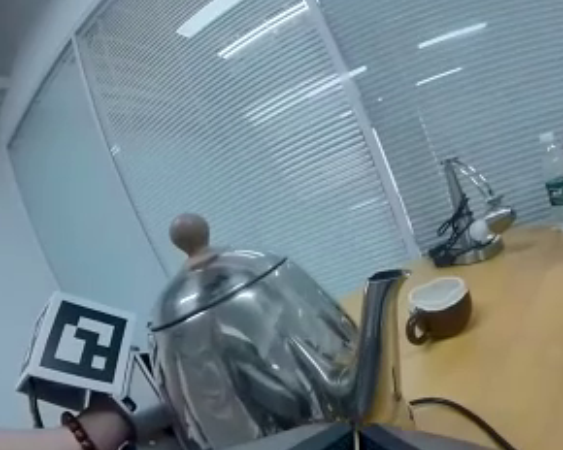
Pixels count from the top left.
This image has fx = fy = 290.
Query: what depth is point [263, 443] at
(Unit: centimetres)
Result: 8.4 cm.
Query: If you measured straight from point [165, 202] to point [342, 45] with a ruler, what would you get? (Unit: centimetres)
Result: 90.5 cm.
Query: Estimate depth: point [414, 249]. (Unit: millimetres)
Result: 893 mm.
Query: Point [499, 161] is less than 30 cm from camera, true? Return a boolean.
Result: False
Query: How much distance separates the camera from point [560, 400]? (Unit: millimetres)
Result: 163 mm.
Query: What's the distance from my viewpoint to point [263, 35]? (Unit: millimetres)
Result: 975 mm.
